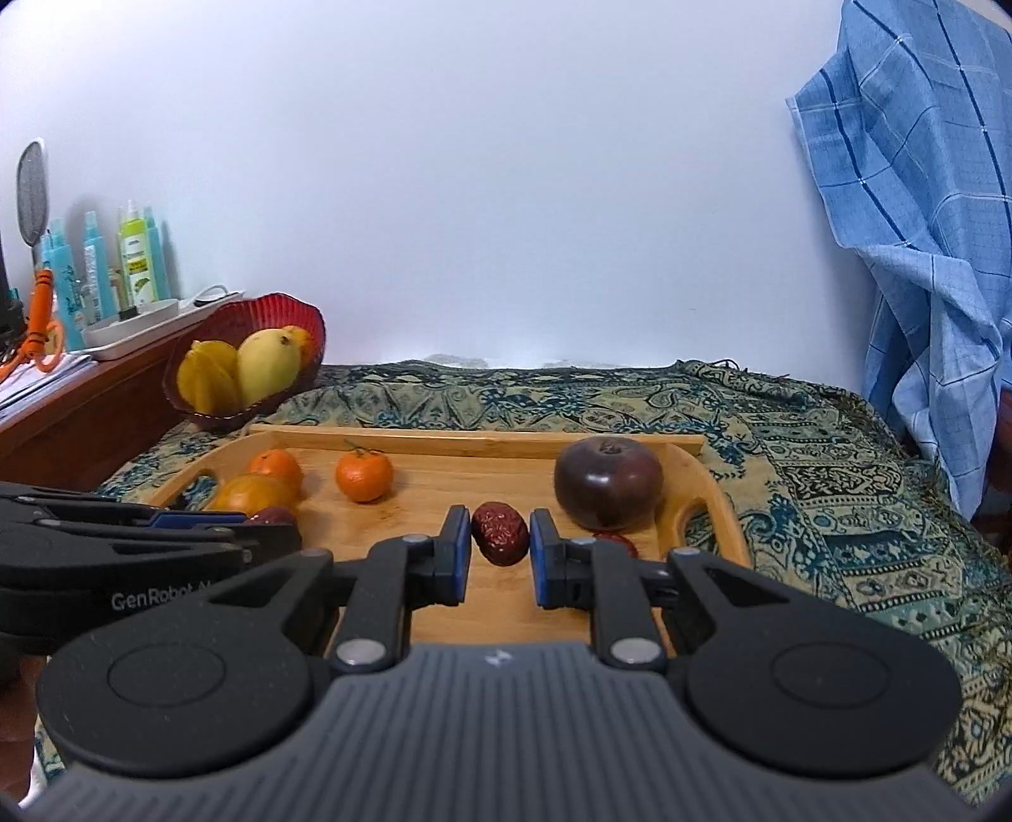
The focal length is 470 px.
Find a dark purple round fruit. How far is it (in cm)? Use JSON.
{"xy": [609, 480], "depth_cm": 25.4}
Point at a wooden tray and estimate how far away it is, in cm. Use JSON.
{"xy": [441, 469], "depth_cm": 34.8}
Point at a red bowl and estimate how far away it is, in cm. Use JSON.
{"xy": [233, 320], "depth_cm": 58.5}
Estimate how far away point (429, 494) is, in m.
0.320
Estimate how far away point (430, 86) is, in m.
0.547
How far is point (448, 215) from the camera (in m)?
0.622
